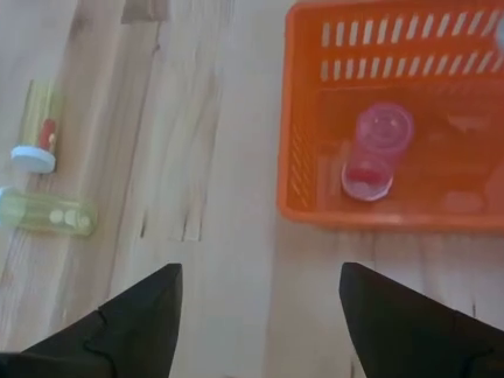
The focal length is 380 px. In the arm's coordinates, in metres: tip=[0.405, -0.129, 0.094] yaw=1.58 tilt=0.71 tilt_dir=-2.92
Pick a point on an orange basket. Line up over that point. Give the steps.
Orange basket: pixel (496, 174)
Where the gripper would land: (280, 307)
Error right in the picture ≈ 0.118 m
Error up in the picture ≈ 0.065 m
Picture right, in the arm's axes = (cos(yaw), sin(yaw)) = (cos(1.58), sin(1.58)) = (-0.009, 1.000)
Picture up, in the arm's axes = (-sin(yaw), cos(yaw)) = (-1.000, -0.009)
Move = error right * picture right + error up * picture up = 0.118 * (-0.009, 1.000) + 0.065 * (-1.000, -0.009) = (-0.066, 0.117) m
Target = tip + move = (0.405, -0.129) + (-0.066, 0.117) = (0.339, -0.012) m
Distance to move = sqrt((-0.066)^2 + 0.117^2) = 0.134 m
Lined up to begin with (within 0.02 m)? 0.134 >= 0.02, so no
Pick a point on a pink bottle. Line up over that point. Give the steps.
Pink bottle: pixel (384, 133)
Where the gripper would land: (280, 307)
Error right in the picture ≈ 0.049 m
Error up in the picture ≈ 0.063 m
Picture right, in the arm's axes = (cos(yaw), sin(yaw)) = (cos(1.58), sin(1.58)) = (-0.009, 1.000)
Picture up, in the arm's axes = (-sin(yaw), cos(yaw)) = (-1.000, -0.009)
Move = error right * picture right + error up * picture up = 0.049 * (-0.009, 1.000) + 0.063 * (-1.000, -0.009) = (-0.063, 0.048) m
Target = tip + move = (0.405, -0.129) + (-0.063, 0.048) = (0.342, -0.081) m
Distance to move = sqrt((-0.063)^2 + 0.048^2) = 0.079 m
Lined up to begin with (within 0.02 m)? 0.079 >= 0.02, so no
